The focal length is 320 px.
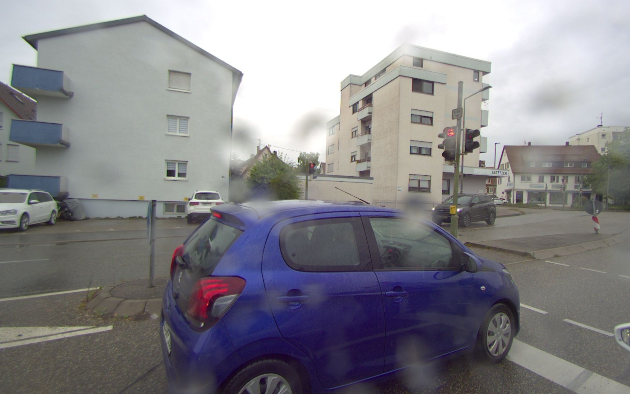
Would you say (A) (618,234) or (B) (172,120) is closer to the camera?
(A) (618,234)

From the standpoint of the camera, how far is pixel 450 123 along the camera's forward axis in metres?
7.81

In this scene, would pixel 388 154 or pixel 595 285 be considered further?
pixel 388 154

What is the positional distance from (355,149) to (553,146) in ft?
189

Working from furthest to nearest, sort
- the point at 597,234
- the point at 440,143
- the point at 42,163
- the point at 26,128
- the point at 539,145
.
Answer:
the point at 539,145, the point at 42,163, the point at 26,128, the point at 597,234, the point at 440,143

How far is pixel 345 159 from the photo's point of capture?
1562 inches

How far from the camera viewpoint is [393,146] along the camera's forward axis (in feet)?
97.1

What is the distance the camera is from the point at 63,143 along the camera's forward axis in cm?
1751

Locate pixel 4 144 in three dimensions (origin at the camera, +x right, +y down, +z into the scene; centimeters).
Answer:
(-2861, -483, 2949)

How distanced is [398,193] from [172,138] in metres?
19.1

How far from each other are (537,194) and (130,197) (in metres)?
75.3

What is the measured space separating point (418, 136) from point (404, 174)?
3.73m

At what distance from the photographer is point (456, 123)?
7994 mm

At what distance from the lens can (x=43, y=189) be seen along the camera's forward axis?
652 inches

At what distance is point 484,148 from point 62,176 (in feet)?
120

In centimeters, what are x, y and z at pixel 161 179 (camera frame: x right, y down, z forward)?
(-938, -115, 1946)

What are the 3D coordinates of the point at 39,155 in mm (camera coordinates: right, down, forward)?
(-14984, -2298, 17447)

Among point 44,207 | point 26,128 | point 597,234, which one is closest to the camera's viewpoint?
point 597,234

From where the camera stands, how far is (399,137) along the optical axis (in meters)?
29.4

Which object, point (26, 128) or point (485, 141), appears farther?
point (485, 141)

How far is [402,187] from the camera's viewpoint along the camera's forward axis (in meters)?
29.5

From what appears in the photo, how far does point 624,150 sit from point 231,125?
7014 cm

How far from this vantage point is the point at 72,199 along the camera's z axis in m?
17.3
